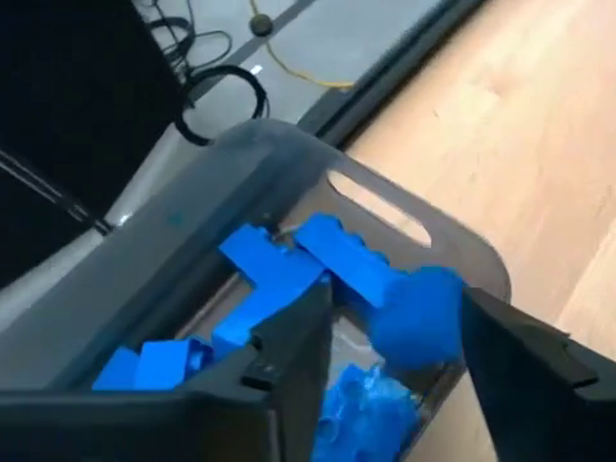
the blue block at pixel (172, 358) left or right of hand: left
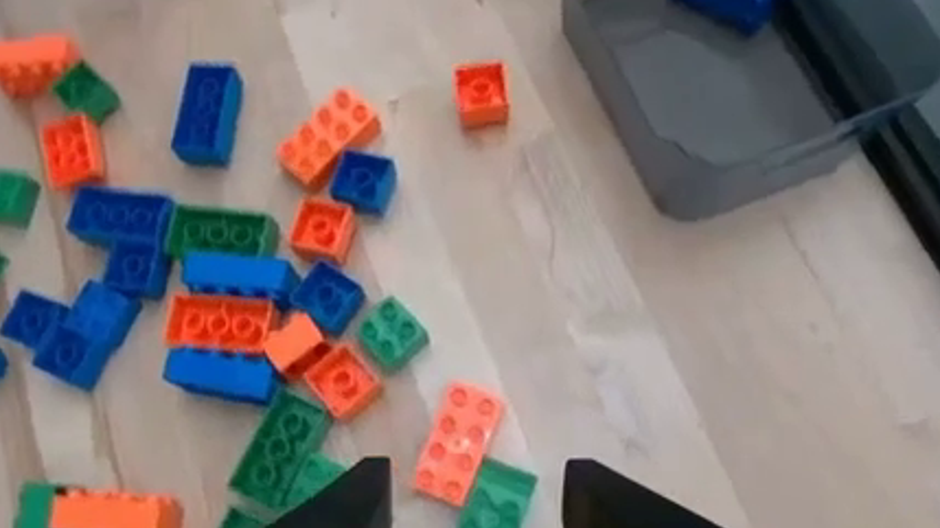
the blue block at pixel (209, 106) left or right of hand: left
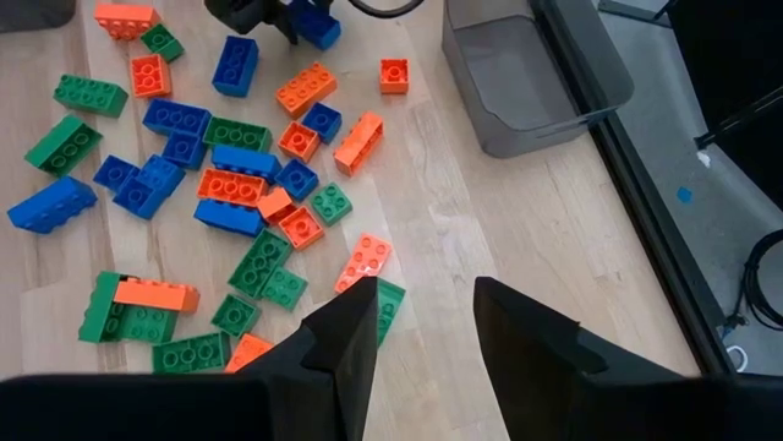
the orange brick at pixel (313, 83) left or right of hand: left
